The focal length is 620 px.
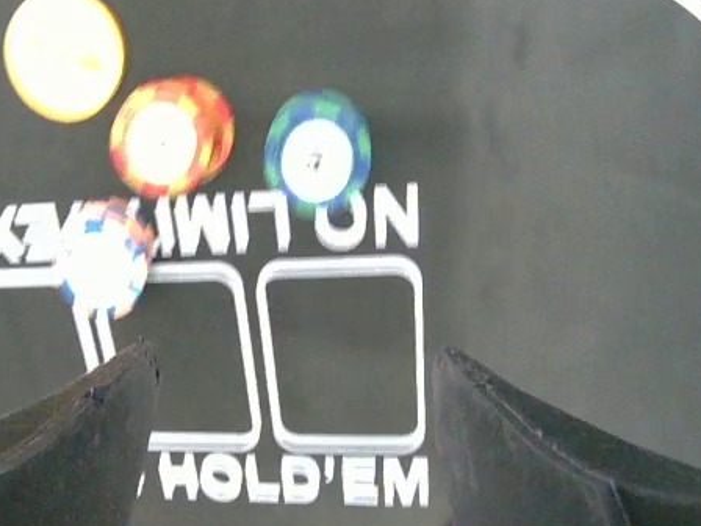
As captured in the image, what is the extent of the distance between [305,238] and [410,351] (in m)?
0.070

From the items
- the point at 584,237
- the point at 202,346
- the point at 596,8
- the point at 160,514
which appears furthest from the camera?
the point at 160,514

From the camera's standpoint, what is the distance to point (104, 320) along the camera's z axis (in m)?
0.282

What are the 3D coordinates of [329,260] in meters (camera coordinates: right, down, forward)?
(-0.010, -0.001, 0.264)

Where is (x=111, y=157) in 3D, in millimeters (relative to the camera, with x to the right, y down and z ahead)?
(-101, -45, 254)

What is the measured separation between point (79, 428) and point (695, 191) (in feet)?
0.782

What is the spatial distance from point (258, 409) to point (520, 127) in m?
0.172

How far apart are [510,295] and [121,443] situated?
0.187 metres

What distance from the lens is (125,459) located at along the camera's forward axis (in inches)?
4.70

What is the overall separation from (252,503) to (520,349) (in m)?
0.158

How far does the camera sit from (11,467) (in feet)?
0.237

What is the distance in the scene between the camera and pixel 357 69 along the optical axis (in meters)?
0.237

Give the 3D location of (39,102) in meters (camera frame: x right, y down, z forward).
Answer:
(-0.129, -0.067, 0.245)

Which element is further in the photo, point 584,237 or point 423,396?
point 423,396

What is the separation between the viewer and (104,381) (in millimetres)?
111

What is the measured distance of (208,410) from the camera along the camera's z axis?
29.6 cm

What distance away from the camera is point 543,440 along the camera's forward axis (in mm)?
90

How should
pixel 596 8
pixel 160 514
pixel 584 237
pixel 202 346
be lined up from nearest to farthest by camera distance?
pixel 596 8 → pixel 584 237 → pixel 202 346 → pixel 160 514

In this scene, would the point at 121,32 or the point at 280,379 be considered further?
the point at 280,379

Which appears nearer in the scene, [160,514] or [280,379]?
[280,379]

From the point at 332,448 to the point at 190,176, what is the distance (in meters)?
0.149

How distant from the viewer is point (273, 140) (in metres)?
0.232

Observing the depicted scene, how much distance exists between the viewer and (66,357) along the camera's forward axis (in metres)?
0.290
